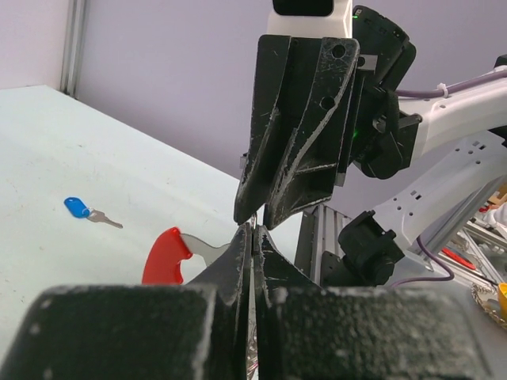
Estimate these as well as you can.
Input: Which way should the camera pan to bring the bare silver key shaft to the middle of the frame: left or right?
Output: left
Input: Would the centre of the photo get closer to the bare silver key shaft if the bare silver key shaft were nudged slightly rightward?
Output: yes
